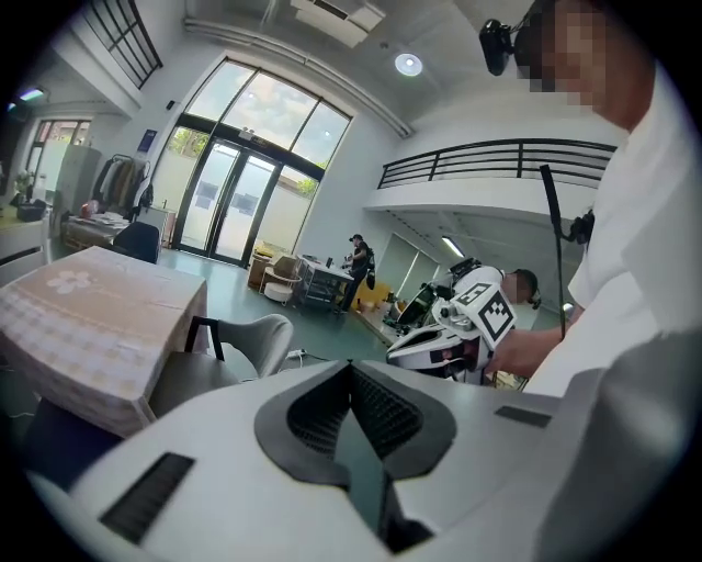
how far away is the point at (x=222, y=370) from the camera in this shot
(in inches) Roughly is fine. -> 23 in
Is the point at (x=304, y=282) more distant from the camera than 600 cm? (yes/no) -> No
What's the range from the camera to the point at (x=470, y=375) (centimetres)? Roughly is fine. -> 20 cm
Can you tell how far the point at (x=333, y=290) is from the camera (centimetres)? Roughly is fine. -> 294 cm
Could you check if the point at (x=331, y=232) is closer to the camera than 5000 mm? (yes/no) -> Yes
